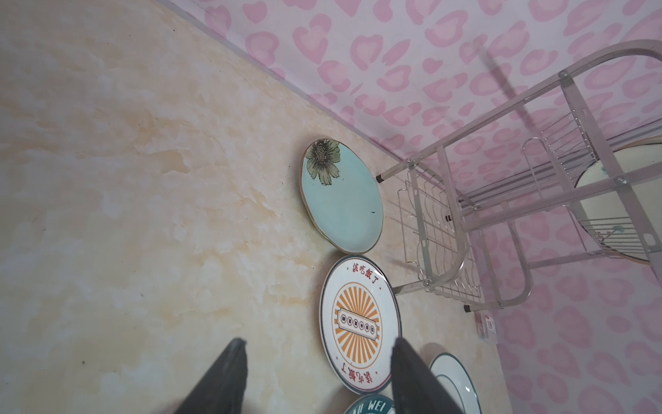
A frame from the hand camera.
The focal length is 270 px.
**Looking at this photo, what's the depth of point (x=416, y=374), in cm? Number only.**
7.6

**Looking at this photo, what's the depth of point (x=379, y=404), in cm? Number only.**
37.4

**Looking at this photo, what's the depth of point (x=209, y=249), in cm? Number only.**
29.8

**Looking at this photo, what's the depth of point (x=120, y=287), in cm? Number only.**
23.3

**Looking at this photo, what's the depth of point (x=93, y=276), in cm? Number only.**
22.2

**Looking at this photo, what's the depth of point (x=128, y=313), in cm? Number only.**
23.1

